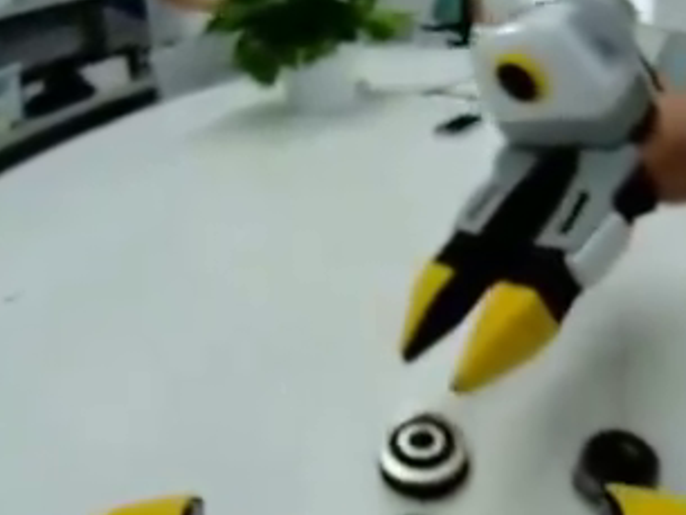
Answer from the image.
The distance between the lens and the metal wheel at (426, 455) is 19.6cm.
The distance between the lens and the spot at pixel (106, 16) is 229.5cm.
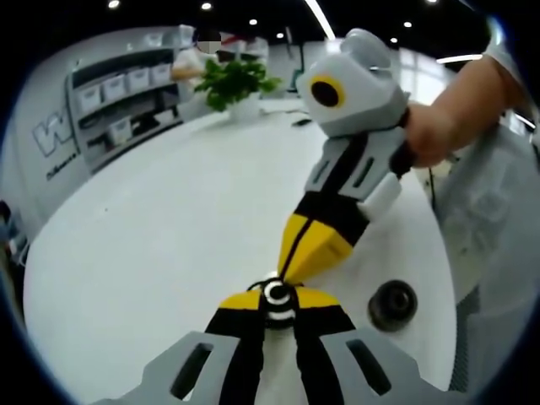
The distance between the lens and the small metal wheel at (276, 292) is 12.3cm.
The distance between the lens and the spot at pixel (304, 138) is 44.1cm.
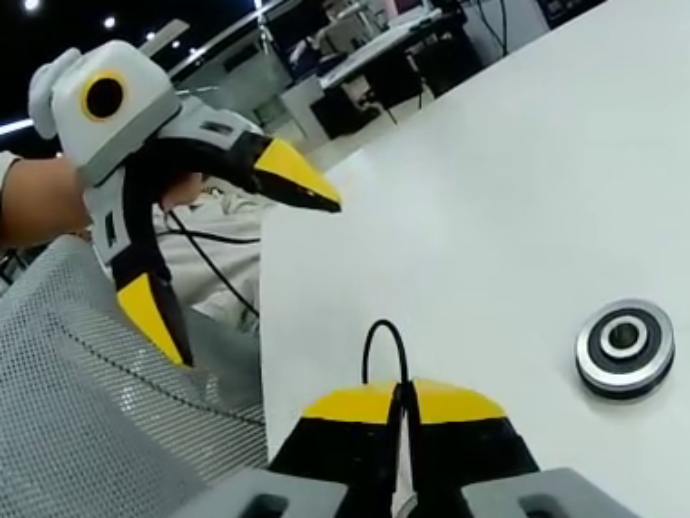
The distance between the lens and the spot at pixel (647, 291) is 14.0cm.
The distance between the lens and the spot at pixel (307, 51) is 305.2cm.
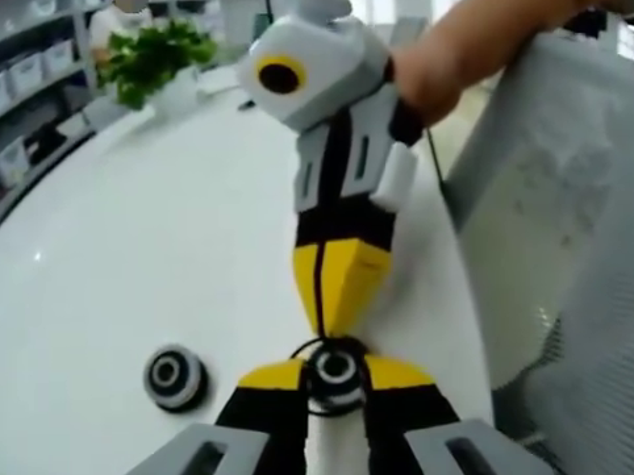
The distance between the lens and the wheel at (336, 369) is 12.9cm.
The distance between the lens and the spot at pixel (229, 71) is 121.0cm.
